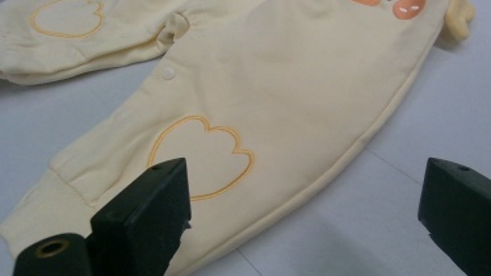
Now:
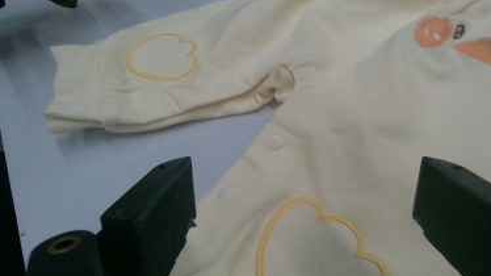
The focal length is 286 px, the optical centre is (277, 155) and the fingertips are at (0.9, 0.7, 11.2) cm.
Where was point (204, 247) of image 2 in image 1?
[96, 153]
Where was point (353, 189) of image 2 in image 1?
[235, 104]
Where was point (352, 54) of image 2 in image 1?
[247, 4]
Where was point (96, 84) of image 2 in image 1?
out of view
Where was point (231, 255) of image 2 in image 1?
[122, 159]
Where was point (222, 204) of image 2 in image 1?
[116, 123]
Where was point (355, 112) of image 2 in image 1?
[240, 45]
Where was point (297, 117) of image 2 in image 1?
[188, 52]
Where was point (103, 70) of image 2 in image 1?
[4, 27]
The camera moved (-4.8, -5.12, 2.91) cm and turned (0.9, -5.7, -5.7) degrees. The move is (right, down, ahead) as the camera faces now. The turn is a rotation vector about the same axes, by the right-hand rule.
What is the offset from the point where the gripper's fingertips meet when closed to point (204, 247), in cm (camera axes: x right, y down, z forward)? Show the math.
Same point in image 1: (96, 153)
Lens distortion: small
Corrected for the turn = (96, 153) rotated by (-0.9, 5.7, 5.7) degrees = (134, 142)
Shift in y = 142 − 247 = -105 px
Pixels from centre = 142 − 155 = -13 px
Depth = (focal length × move down − pixels from centre × move ahead) / shift = (286 × (-5.12) − (-13) × 2.91) / (-105) = (-1464.32 − (-37.83)) / (-105) = -1426.49 / (-105) = 13.6 cm
Right of the camera = (x − centre x) × depth / focal length = (204 − 277) × 13.6 / 286 = -3.5 cm
Down from the camera = (y − centre y) × depth / focal length = (247 − 155) × 13.6 / 286 = 4.4 cm
Offset = (right, down, depth) − fingertips = (-3.5, 4.4, 13.6) − (0.9, 0.7, 11.2) = (-4.4, 3.7, 2.4) cm
Would closing now pinch that exact spot? no
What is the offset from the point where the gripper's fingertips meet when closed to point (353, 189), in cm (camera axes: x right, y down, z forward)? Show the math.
Same point in image 1: (235, 104)
Lens distortion: small
Corrected for the turn = (235, 104) rotated by (-0.9, 5.7, 5.7) degrees = (269, 107)
Shift in x = 269 − 353 = -84 px
Pixels from centre = 269 − 277 = -8 px
Depth = (focal length × move right − pixels from centre × move ahead) / shift = (286 × (-4.8) − (-8) × 2.91) / (-84) = (-1372.8 − (-23.28)) / (-84) = -1349.52 / (-84) = 16.1 cm
Right of the camera = (x − centre x) × depth / focal length = (353 − 277) × 16.1 / 286 = 4.3 cm
Down from the camera = (y − centre y) × depth / focal length = (189 − 155) × 16.1 / 286 = 1.9 cm
Offset = (right, down, depth) − fingertips = (4.3, 1.9, 16.1) − (0.9, 0.7, 11.2) = (3.4, 1.2, 4.9) cm
Would closing now pinch that exact spot? no
